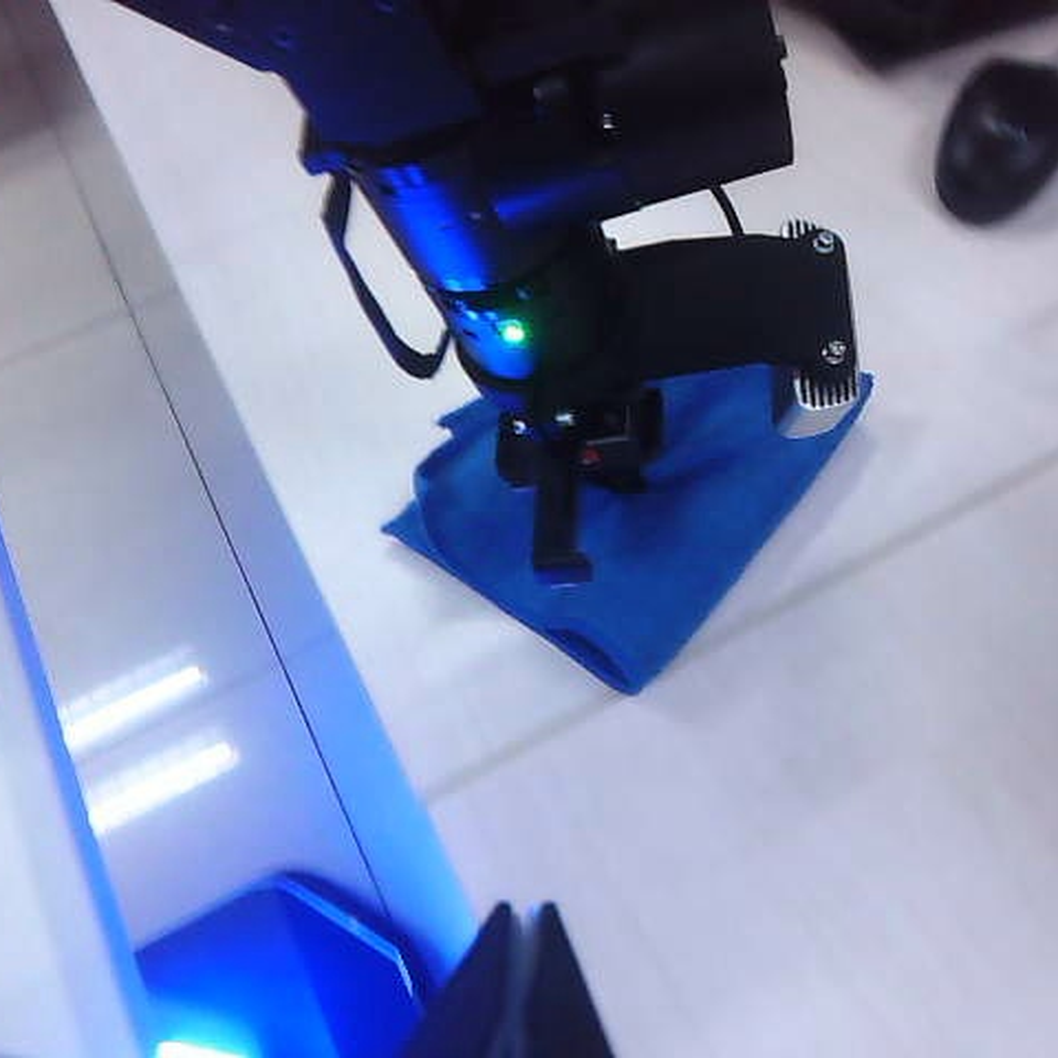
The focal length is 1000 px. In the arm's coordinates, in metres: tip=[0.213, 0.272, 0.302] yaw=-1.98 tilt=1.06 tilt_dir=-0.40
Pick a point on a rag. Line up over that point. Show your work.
Rag: at (671, 552)
Going straight down, the gripper lands at: (609, 1041)
Offset right in the picture ≈ 0.021 m
Offset up in the picture ≈ 0.174 m
Picture right, in the arm's axes = (cos(yaw), sin(yaw)) = (cos(-1.98), sin(-1.98)) = (-0.398, -0.917)
Picture up, in the arm's axes = (-sin(yaw), cos(yaw)) = (0.917, -0.398)
Move = offset right * picture right + offset up * picture up = 0.021 * (-0.398, -0.917) + 0.174 * (0.917, -0.398) = (0.151, -0.089) m
New position = tip + move = (0.213, 0.272) + (0.151, -0.089) = (0.364, 0.183) m
Length of the move = sqrt(0.151^2 + (-0.089)^2) = 0.175 m
Lined up already (within 0.02 m)? 0.175 >= 0.02, so no
